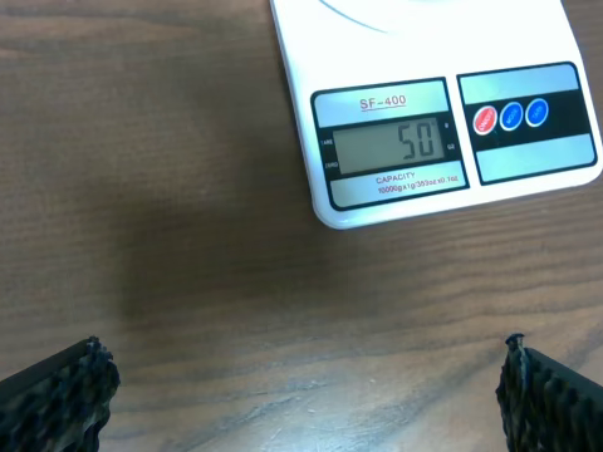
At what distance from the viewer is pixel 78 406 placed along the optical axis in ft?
0.273

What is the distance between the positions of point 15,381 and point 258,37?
19.0cm

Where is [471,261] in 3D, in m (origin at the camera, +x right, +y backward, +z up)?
(0.083, -0.197, -0.017)

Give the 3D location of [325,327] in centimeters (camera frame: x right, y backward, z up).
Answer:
(1.1, -18.3, -4.5)

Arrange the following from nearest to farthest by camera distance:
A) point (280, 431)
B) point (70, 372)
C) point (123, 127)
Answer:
point (70, 372), point (280, 431), point (123, 127)

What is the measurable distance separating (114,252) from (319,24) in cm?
14.0

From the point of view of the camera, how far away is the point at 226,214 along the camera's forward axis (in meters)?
0.189

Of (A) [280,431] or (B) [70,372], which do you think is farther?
(A) [280,431]

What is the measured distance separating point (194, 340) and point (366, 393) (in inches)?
3.10

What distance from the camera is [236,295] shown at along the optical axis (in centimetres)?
18.2

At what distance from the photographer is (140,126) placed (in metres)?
0.194

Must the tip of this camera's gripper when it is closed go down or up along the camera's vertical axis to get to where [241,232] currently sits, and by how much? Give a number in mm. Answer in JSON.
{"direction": "up", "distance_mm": 31}

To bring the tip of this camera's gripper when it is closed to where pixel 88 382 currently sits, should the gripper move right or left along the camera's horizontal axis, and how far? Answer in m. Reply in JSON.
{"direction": "left", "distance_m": 0.046}

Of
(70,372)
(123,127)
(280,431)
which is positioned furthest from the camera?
(123,127)

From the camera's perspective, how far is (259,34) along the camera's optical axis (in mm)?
211

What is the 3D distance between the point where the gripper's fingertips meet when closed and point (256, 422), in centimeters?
9.3

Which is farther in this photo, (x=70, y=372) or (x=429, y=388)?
(x=429, y=388)

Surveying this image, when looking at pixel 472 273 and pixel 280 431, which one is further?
pixel 472 273

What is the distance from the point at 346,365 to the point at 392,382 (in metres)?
0.022

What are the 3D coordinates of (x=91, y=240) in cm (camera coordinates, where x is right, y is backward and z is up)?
(-9.2, -18.0, -0.6)

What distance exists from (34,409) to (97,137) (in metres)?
0.148

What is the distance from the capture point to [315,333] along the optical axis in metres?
0.182

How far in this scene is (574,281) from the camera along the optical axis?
0.200 meters

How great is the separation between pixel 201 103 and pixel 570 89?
0.610 ft

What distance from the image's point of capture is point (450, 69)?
195mm

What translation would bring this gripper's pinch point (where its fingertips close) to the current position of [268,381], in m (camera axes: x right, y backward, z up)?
(-0.016, -0.080, -0.033)

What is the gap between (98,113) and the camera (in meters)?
0.193
